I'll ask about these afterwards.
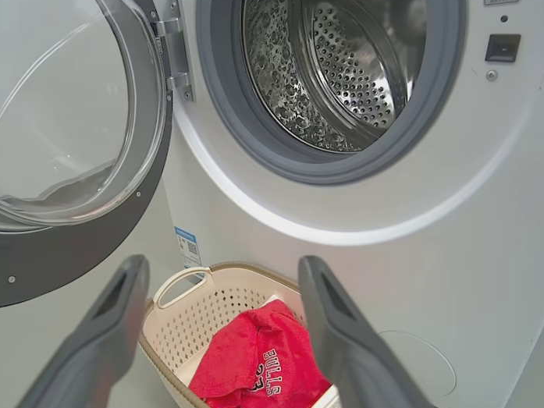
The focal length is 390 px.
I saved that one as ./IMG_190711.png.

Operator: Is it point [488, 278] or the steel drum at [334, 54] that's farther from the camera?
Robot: I think the steel drum at [334, 54].
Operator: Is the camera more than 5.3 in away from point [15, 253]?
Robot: yes
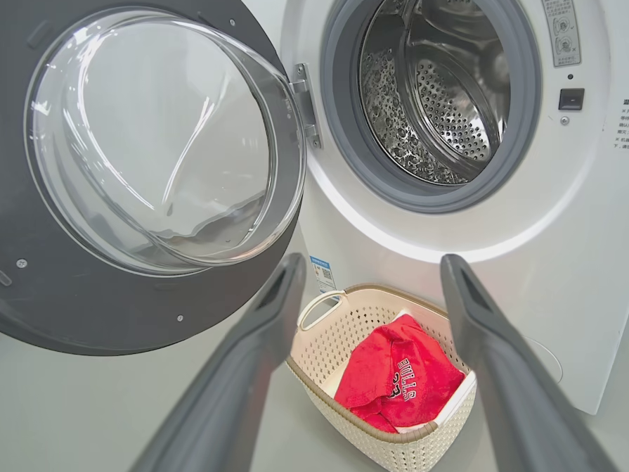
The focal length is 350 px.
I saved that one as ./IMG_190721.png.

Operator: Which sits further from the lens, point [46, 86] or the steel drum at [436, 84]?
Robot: The steel drum at [436, 84] is further away.
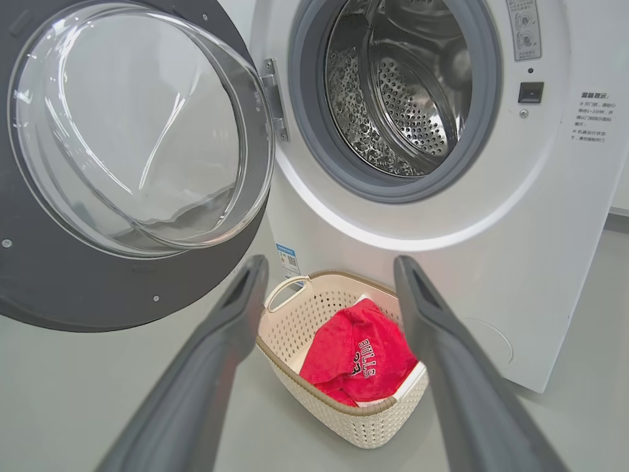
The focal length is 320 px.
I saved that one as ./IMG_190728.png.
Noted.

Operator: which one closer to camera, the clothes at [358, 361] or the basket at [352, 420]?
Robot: The basket is the nearer one.
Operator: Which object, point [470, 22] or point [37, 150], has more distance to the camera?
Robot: Point [470, 22].
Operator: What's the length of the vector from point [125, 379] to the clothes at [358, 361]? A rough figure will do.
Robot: Estimated: 20 in.
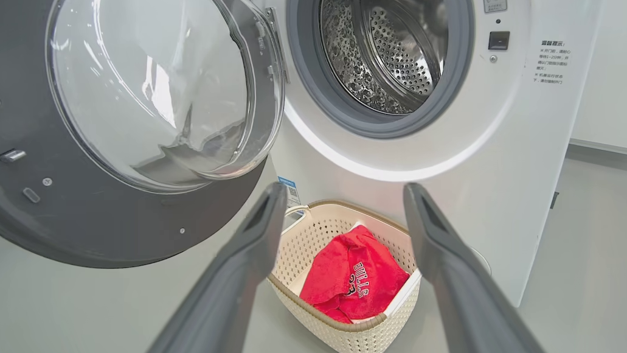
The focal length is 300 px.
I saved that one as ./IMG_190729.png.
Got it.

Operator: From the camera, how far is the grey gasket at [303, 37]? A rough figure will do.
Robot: I'd say 20 in.
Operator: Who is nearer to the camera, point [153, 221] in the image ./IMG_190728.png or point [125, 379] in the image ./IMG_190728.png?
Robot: Should be point [153, 221] in the image ./IMG_190728.png.
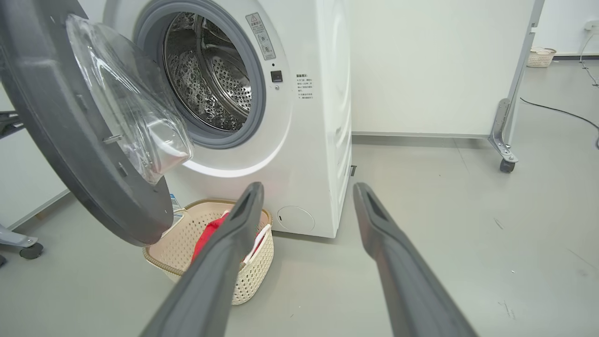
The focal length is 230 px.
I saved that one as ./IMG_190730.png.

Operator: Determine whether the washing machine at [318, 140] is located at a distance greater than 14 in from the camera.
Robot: yes
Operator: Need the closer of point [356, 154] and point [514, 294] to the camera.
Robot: Looks like point [514, 294].
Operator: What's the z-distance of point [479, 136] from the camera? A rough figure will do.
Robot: Approximately 36 in.
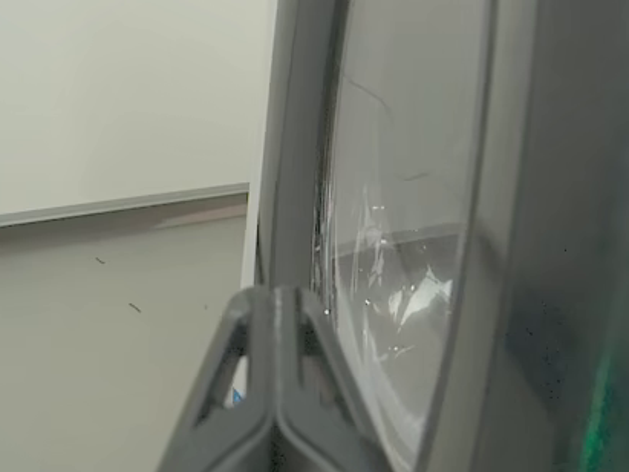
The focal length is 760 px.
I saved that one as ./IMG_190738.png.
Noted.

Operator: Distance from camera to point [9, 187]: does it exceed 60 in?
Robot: no
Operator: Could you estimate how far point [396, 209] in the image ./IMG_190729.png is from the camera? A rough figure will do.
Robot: Roughly 21 in.
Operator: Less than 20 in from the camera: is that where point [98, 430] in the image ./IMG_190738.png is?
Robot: no
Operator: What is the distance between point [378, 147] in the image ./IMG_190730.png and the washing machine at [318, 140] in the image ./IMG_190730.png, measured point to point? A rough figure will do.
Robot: ~28 in
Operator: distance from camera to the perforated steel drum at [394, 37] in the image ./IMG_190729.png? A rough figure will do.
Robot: I'd say 30 in.
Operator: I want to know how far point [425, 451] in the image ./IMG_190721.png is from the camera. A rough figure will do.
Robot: 15 in or so.
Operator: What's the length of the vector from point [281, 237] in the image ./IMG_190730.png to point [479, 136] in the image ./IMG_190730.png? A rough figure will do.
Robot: They're about 35 in apart.
